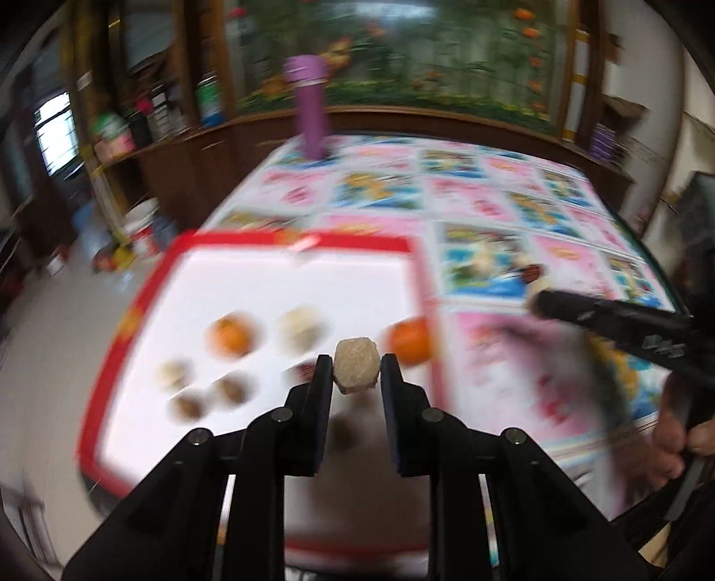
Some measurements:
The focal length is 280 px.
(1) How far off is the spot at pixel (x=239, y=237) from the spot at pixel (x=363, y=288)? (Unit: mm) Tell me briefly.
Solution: The distance is about 141 millimetres.
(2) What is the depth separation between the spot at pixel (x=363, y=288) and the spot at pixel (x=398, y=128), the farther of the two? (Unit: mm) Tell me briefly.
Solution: The spot at pixel (x=398, y=128) is 856 millimetres farther back.
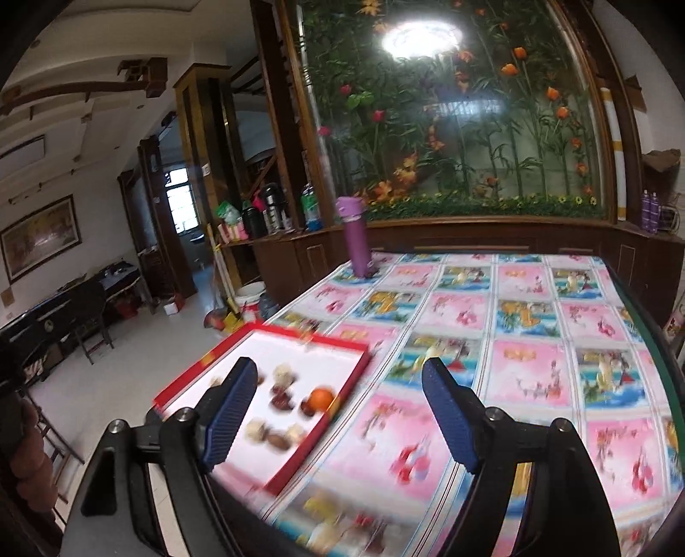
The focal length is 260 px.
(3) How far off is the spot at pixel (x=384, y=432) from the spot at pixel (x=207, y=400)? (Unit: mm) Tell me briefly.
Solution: The distance is about 243 millimetres.
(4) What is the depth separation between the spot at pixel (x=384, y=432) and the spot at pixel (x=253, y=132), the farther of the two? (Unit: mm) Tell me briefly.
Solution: The spot at pixel (x=253, y=132) is 3986 millimetres farther back.
